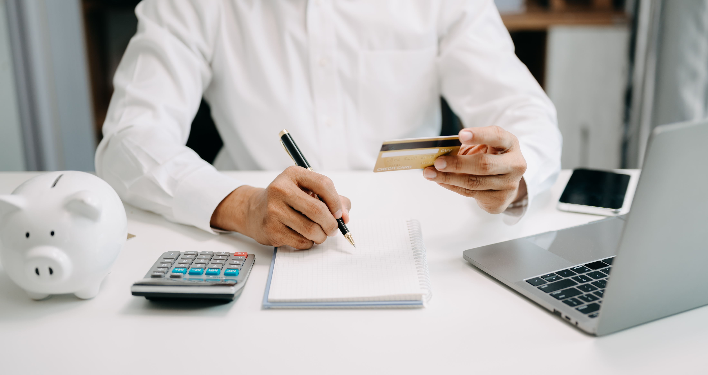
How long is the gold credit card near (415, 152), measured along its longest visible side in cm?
8.0 cm
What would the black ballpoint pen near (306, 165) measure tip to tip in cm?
14.6 cm
